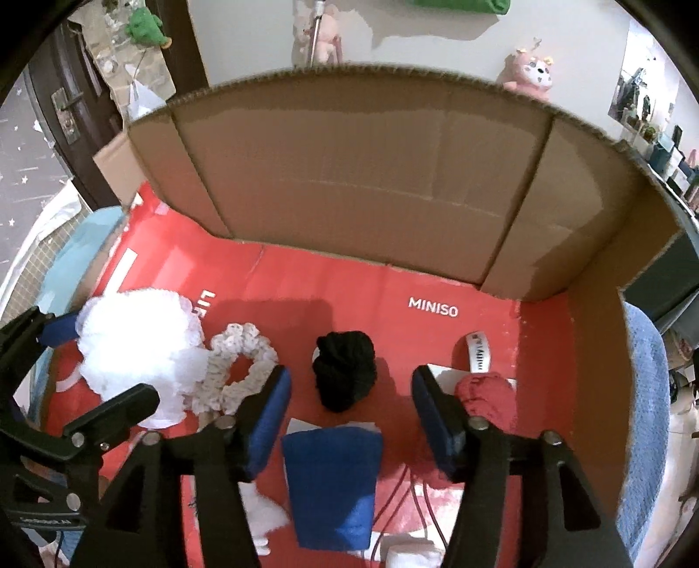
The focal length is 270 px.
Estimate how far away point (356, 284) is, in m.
0.189
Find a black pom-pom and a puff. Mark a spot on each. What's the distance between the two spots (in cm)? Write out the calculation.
Black pom-pom: at (345, 372), depth ≈ 13.3 cm
Puff: at (140, 350), depth ≈ 11.7 cm
Gap in the image plane ≈ 11.8 cm
Depth gap = 13.3 - 11.7 = 1.6 cm
Straight-line distance = √(gap in the image plane² + depth gap²) = √(11.8² + 1.6²) = 11.9 cm
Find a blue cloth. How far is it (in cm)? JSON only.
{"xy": [334, 481], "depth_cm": 11.9}
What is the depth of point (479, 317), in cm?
17.1
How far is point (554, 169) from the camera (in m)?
0.086
